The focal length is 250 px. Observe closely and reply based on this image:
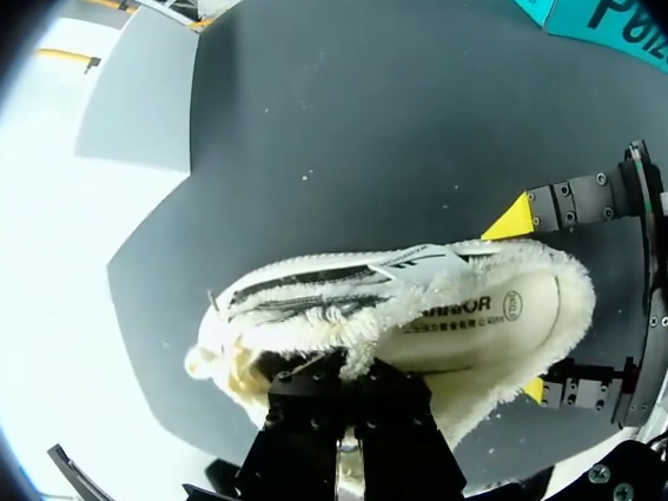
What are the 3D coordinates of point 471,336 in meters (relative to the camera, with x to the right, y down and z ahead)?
(0.078, 0.049, 0.121)

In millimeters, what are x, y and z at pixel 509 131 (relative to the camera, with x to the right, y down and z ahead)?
(116, -83, 123)

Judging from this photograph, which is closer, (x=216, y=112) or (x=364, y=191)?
(x=364, y=191)

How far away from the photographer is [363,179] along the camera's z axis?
16.3 cm

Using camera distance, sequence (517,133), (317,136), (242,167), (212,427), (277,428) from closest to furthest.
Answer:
(277,428), (517,133), (317,136), (242,167), (212,427)

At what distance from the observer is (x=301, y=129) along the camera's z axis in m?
0.179

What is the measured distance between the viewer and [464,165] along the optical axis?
13.7cm

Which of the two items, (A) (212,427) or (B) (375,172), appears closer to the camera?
(B) (375,172)

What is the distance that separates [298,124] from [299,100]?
0.93 inches

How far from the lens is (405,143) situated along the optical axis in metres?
0.151

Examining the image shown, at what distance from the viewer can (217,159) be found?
21.4 cm

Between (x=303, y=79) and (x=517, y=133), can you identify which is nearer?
(x=517, y=133)

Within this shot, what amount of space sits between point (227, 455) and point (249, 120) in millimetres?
430

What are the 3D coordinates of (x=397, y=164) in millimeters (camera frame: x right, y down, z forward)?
(41, -57, 154)

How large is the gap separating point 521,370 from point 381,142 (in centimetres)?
16.4

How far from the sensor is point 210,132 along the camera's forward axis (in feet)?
0.719

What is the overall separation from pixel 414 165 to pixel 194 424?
43.9cm

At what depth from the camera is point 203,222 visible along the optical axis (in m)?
0.222

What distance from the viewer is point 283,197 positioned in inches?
7.34

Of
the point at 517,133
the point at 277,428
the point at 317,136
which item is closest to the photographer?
the point at 277,428

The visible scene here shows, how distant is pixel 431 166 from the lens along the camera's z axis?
0.479ft

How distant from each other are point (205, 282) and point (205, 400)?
16.5 cm

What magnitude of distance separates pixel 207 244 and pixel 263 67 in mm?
186
